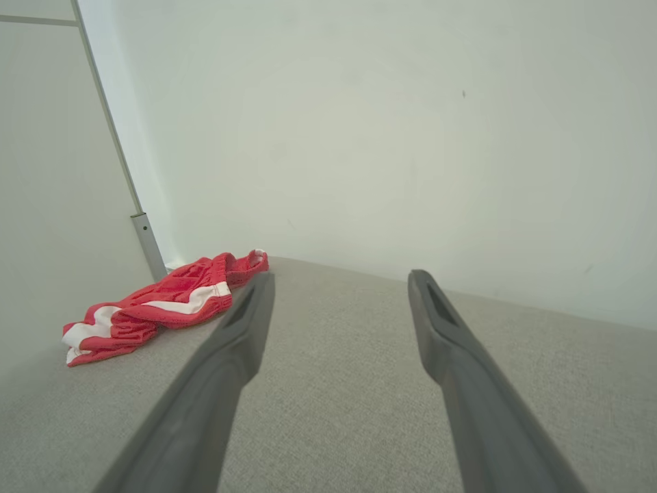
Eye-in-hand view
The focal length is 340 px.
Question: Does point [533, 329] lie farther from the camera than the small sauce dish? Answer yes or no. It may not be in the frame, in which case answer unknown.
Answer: unknown

Question: depth from camera for the garment
(in m)
It may not be in the frame, in which case answer unknown.
Answer: Approximately 0.416 m.

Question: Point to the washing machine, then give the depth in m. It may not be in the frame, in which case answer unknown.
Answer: unknown

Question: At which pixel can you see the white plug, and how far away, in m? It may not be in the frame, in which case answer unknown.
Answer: unknown

